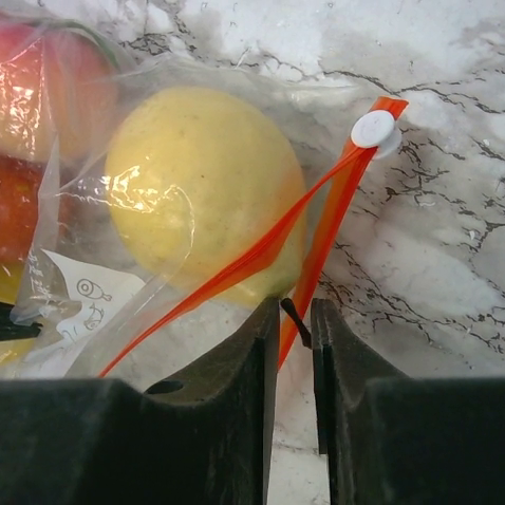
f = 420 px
If a sheet were pulled sideways across the picture so it covered the red-orange tomato at (6, 182) before the lemon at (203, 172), which side would it come from, right or left?
[A] left
[B] right

A

If the red-orange tomato at (6, 182) is pushed straight away from the lemon, which way does the red-orange tomato at (6, 182) slide in the image, right or left?
[A] right
[B] left

B

